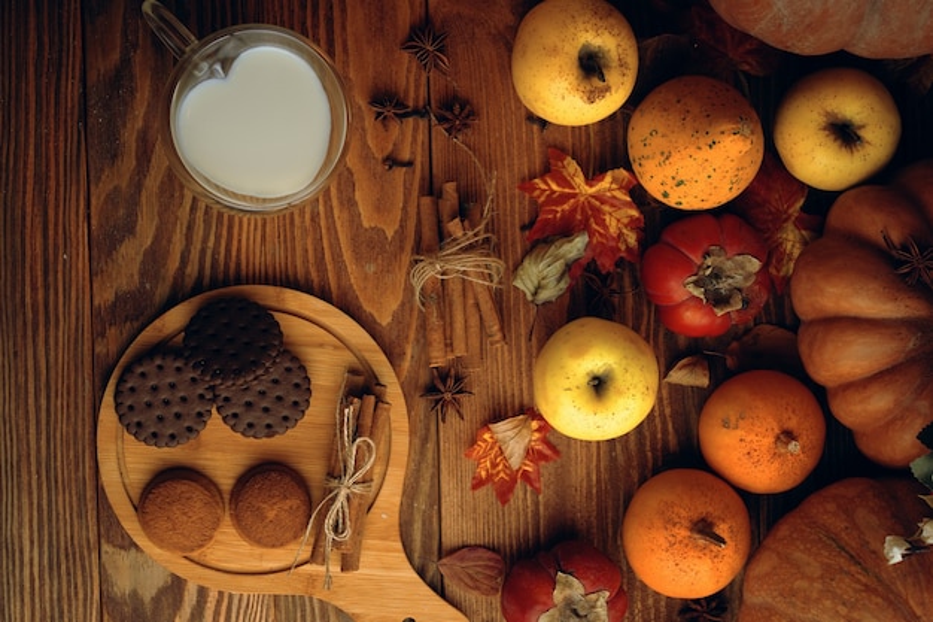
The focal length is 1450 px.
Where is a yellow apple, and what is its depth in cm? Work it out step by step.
Position in the image: (595, 379)
Endpoints: (534, 391), (658, 367)
Size in pixels = √((658 - 534)² + (391 - 367)²) = 126 px
True size ≈ 6.7 cm
Distance from the camera = focal length × true size / size in pixels = 1450 × 6.7 / 126 = 77.1 cm
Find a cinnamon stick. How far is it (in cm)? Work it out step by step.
Position in the image: (365, 498)
Endpoints: (349, 572), (382, 400)
Size in pixels = √((382 - 349)² + (572 - 400)²) = 175 px
True size ≈ 9.7 cm
Distance from the camera = focal length × true size / size in pixels = 1450 × 9.7 / 175 = 80.4 cm
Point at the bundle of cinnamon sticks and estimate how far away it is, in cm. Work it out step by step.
Position in the image: (358, 482)
Endpoints: (340, 569), (361, 376)
Size in pixels = √((361 - 340)² + (569 - 376)²) = 194 px
True size ≈ 10.7 cm
Distance from the camera = focal length × true size / size in pixels = 1450 × 10.7 / 194 = 80.0 cm
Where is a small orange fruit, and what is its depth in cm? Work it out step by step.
Position in the image: (695, 142)
Endpoints: (628, 137), (763, 148)
Size in pixels = √((763 - 628)² + (148 - 137)²) = 135 px
True size ≈ 7.1 cm
Distance from the camera = focal length × true size / size in pixels = 1450 × 7.1 / 135 = 76.3 cm
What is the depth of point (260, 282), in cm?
80.5
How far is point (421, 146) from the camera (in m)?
0.81
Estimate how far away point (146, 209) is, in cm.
80.4
